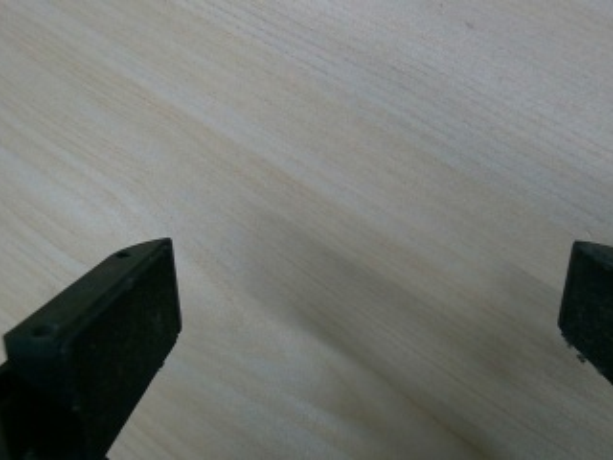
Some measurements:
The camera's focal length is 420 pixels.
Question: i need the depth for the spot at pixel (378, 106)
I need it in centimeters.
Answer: Roughly 12.1 cm.

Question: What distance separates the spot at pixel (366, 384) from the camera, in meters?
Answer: Maybe 0.121 m.

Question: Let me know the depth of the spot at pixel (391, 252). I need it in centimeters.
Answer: About 12.0 cm from the camera.

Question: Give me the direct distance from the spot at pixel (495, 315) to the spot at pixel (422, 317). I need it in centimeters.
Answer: Around 2.0 cm.

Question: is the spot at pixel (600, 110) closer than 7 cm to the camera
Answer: No

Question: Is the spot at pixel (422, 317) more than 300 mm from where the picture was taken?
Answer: No

